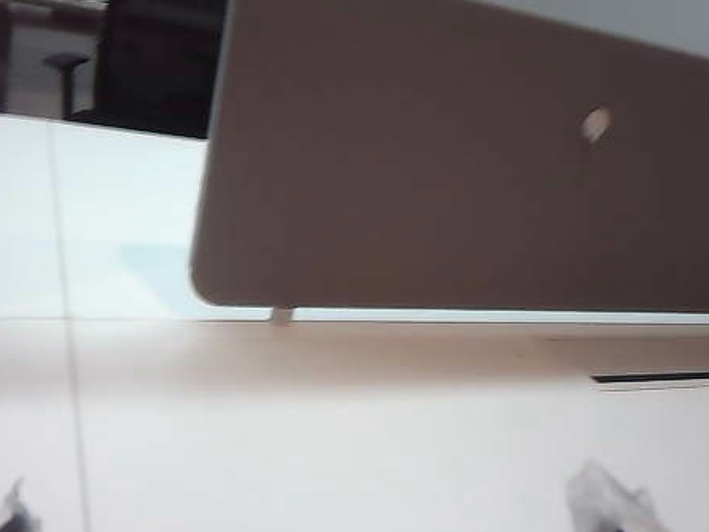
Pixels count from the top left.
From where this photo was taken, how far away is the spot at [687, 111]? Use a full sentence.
The z-distance from the camera to the spot at [687, 111] is 81.7 cm.
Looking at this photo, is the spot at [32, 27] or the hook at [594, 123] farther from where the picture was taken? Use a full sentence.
Comparing the spot at [32, 27] with the hook at [594, 123], the object at greater depth is the spot at [32, 27].
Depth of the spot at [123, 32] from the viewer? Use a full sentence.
The spot at [123, 32] sits 277.4 cm from the camera.
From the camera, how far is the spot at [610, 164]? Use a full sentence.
The spot at [610, 164] is at a depth of 80.9 cm.
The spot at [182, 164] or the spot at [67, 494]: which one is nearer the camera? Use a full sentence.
Between the spot at [182, 164] and the spot at [67, 494], the lens is nearest to the spot at [67, 494].
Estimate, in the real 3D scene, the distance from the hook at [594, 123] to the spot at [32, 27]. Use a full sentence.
The straight-line distance between the hook at [594, 123] and the spot at [32, 27] is 332.7 cm.
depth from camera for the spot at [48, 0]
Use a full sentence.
The estimated depth of the spot at [48, 0] from the camera is 331.5 cm.
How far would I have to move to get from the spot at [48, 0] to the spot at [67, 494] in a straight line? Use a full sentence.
The segment joining the spot at [48, 0] and the spot at [67, 494] has a length of 338.4 cm.
